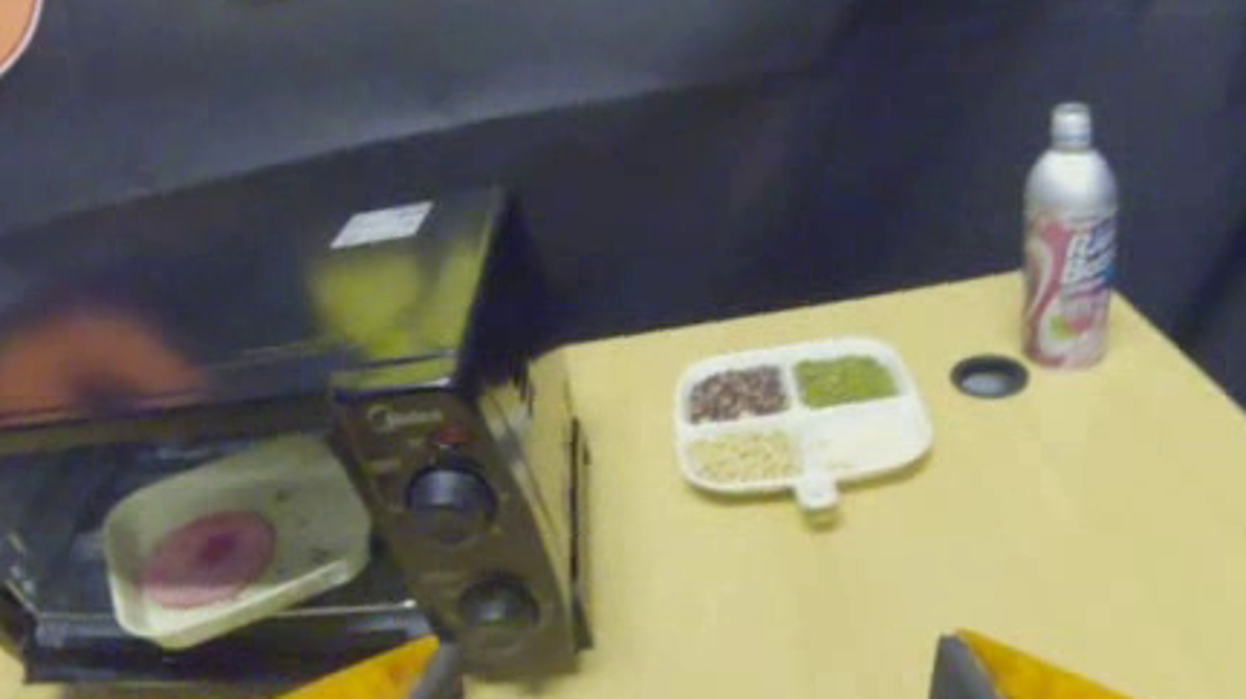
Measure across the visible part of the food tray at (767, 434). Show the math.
True size ≈ 16.2 cm
Edges: (678, 444), (927, 411)
Size in the image = sqrt((927 - 678)^2 + (444 - 411)^2) = 251 px
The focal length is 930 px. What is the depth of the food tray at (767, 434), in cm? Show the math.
Distance from the camera = focal length * true size / size in the image = 930 * 16.2 / 251 = 60.0 cm
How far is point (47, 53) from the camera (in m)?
0.63
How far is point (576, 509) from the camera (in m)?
0.50
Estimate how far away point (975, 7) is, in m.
0.71
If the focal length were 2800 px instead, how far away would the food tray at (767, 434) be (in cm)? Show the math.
Distance from the camera = focal length * true size / size in the image = 2800 * 16.2 / 251 = 180.7 cm
